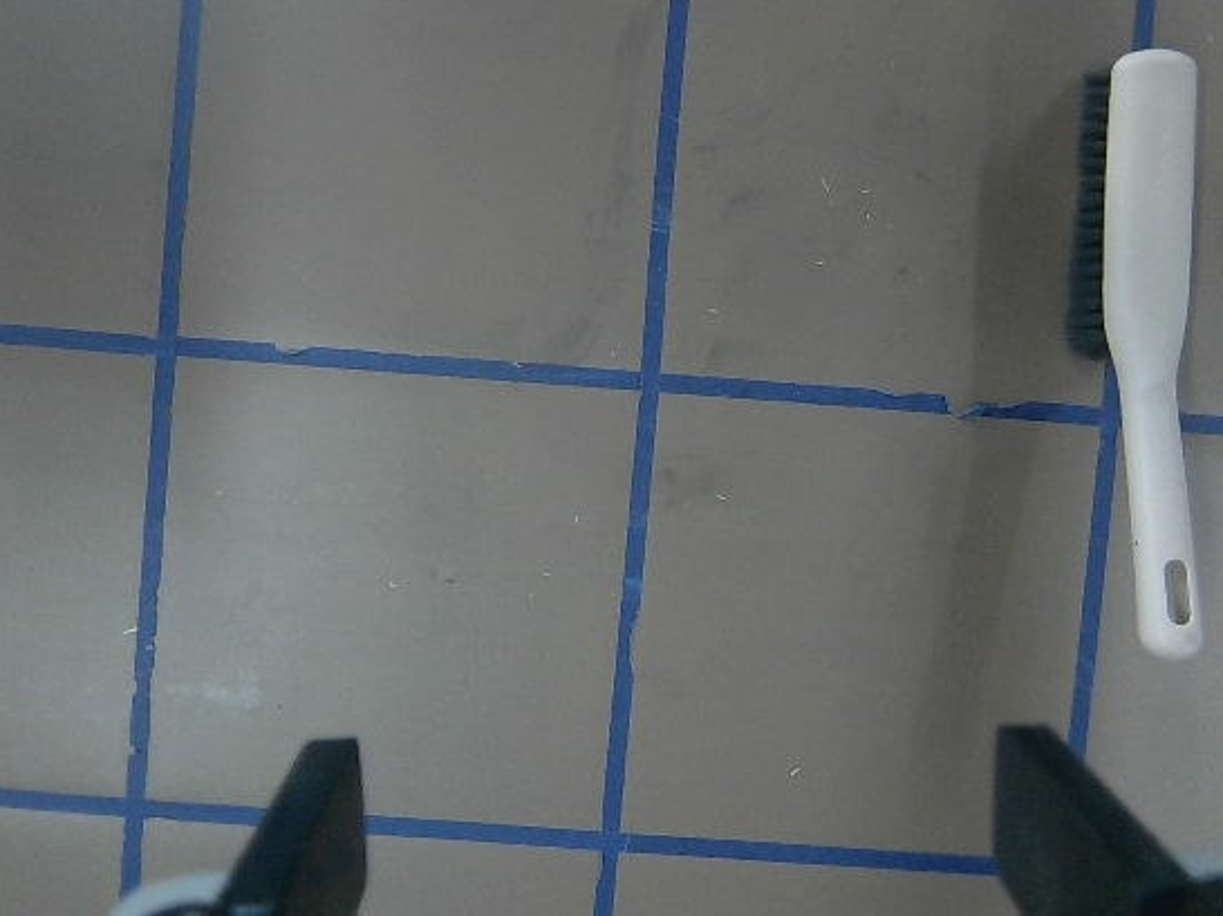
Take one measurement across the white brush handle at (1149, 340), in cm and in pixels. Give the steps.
Actual size ≈ 26.8 cm
Edge pixels: (1148, 52), (1152, 650)
Size in the image = √((1152 - 1148)² + (650 - 52)²) = 598 px
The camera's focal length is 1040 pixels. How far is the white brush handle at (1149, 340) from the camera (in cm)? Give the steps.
Depth = focal length · actual size / size in the image = 1040 · 26.8 / 598 = 46.6 cm
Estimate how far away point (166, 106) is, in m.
0.52
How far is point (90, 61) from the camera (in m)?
0.51
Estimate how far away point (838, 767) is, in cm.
53.5
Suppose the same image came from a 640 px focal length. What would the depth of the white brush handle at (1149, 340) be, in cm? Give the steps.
Depth = focal length · actual size / size in the image = 640 · 26.8 / 598 = 28.7 cm
